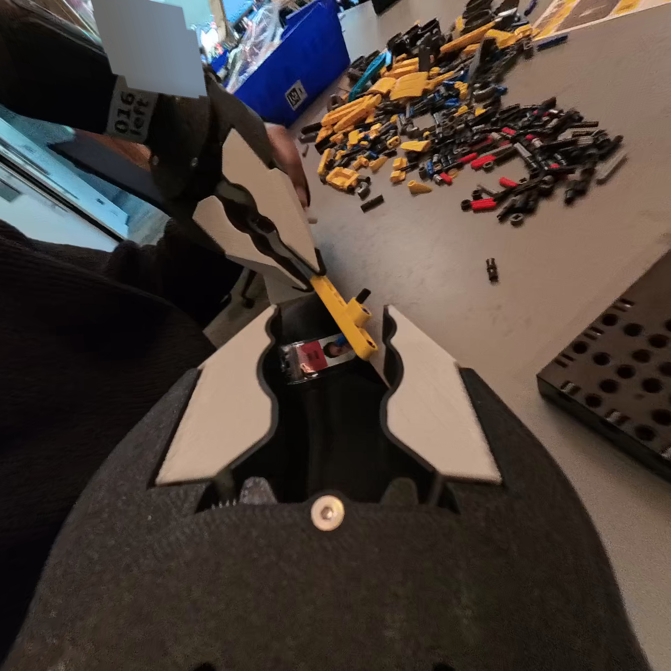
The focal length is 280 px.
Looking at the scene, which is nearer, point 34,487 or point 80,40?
point 80,40

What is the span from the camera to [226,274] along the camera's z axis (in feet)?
1.176

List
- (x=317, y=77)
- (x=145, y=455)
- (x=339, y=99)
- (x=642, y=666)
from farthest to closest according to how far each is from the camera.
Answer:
(x=317, y=77), (x=339, y=99), (x=145, y=455), (x=642, y=666)

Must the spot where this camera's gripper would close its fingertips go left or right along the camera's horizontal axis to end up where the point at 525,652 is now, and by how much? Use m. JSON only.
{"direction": "right", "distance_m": 0.026}

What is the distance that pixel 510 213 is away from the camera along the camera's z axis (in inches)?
7.89

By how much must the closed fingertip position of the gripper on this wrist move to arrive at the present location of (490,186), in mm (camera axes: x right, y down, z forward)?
(123, -104, 70)

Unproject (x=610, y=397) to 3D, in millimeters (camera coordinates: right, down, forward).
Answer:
(105, 24, 107)

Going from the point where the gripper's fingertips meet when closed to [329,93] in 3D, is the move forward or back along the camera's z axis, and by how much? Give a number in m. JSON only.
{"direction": "forward", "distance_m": 0.399}

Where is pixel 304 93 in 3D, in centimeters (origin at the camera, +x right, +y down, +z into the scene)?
(-6.2, -47.8, 55.7)

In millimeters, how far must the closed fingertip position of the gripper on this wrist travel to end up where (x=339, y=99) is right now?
475

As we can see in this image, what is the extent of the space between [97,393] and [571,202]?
0.358m

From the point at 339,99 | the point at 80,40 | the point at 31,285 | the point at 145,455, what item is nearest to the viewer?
the point at 145,455

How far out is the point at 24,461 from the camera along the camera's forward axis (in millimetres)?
168

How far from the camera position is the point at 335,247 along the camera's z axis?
29.0 cm

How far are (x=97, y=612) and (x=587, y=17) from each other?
1.594ft

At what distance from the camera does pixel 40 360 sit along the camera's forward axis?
20.0 cm

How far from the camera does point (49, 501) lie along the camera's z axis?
16.5 centimetres

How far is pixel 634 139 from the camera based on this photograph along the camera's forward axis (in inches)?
7.07

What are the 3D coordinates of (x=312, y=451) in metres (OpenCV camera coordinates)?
(-0.020, 0.101, 0.247)

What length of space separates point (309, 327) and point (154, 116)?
0.612 feet

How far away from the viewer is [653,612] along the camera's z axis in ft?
0.306

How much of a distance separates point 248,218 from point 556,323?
203 mm

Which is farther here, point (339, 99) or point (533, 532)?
point (339, 99)

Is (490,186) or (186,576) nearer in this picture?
(186,576)

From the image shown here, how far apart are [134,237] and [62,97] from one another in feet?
16.838

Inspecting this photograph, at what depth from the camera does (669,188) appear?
155 mm

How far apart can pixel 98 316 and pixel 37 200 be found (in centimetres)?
478.4
